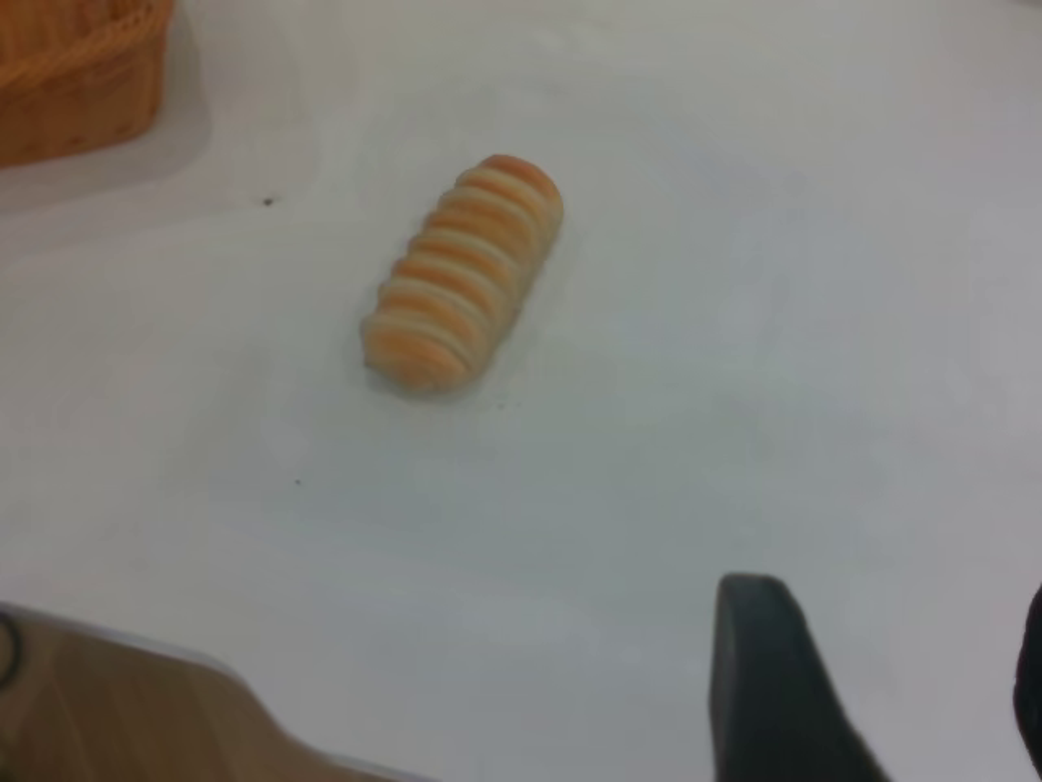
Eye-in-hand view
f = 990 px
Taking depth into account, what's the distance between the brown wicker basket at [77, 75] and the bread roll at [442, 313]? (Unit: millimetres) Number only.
215
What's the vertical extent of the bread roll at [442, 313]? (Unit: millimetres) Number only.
44
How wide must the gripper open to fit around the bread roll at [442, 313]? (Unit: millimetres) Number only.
63
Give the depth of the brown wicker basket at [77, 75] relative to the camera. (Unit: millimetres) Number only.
487
